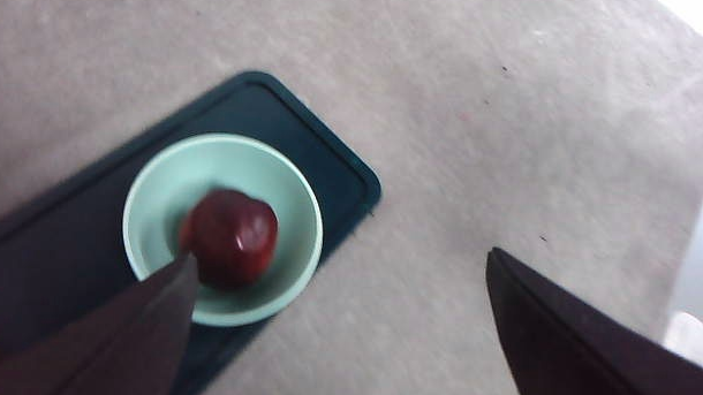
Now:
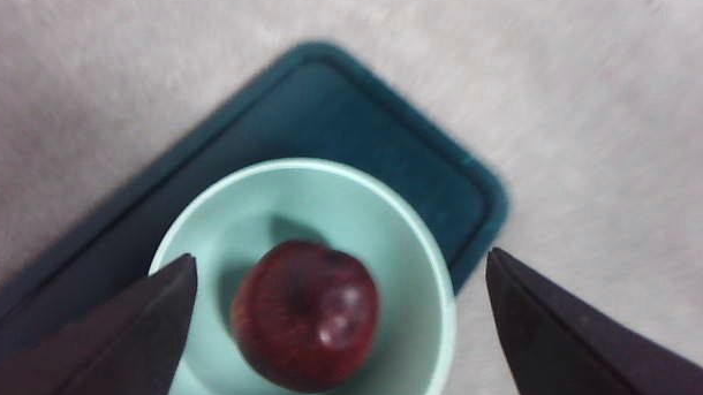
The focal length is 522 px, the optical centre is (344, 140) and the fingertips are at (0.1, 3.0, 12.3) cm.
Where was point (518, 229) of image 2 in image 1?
[388, 212]
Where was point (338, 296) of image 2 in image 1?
[250, 218]
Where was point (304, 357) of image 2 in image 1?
[225, 253]
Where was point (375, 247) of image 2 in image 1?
[279, 200]
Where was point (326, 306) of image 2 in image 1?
[242, 223]
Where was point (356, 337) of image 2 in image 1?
[260, 246]
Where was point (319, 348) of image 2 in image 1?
[236, 249]
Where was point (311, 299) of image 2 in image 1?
[233, 218]
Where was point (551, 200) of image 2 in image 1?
[413, 196]
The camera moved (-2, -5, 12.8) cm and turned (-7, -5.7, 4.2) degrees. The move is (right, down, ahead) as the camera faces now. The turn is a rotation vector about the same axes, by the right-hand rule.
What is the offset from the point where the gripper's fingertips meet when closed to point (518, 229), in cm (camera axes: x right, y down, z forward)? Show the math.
Match in image 1: (388, 212)
Lens distortion: small
Corrected for the turn = (388, 212) rotated by (7, 5.7, -4.2) degrees = (443, 143)
Disparity in y = 143 − 229 = -86 px
Pixels from centre = 143 − 140 = 3 px
Depth = (focal length × move down − pixels from centre × move ahead) ÷ disparity = (522 × (-5) − 3 × 12.8) ÷ (-86) = (-2610 − 38.4) ÷ (-86) = -2648.4 ÷ (-86) = 30.8 cm
Right of the camera = (x − centre x) × depth ÷ focal length = (518 − 344) × 30.8 ÷ 522 = 10.3 cm
Down from the camera = (y − centre y) × depth ÷ focal length = (229 − 140) × 30.8 ÷ 522 = 5.3 cm
Offset = (right, down, depth) − fingertips = (10.3, 5.3, 30.8) − (0.1, 3.0, 12.3) = (10.2, 2.3, 18.5) cm
Between the fingers? no
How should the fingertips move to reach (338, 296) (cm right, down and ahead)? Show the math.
Match in image 1: (250, 218)
Lens distortion: small
Corrected for the turn = (250, 218) rotated by (7, 5.7, -4.2) degrees = (307, 158)
Disparity in y = 158 − 296 = -138 px
Pixels from centre = 158 − 140 = 18 px
Depth = (focal length × move down − pixels from centre × move ahead) ÷ disparity = (522 × (-5) − 18 × 12.8) ÷ (-138) = (-2610 − 230.4) ÷ (-138) = -2840.4 ÷ (-138) = 20.6 cm
Right of the camera = (x − centre x) × depth ÷ focal length = (338 − 344) × 20.6 ÷ 522 = -0.2 cm
Down from the camera = (y − centre y) × depth ÷ focal length = (296 − 140) × 20.6 ÷ 522 = 6.2 cm
Offset = (right, down, depth) − fingertips = (-0.2, 6.2, 20.6) − (0.1, 3.0, 12.3) = (-0.3, 3.2, 8.3) cm
Between the fingers? no
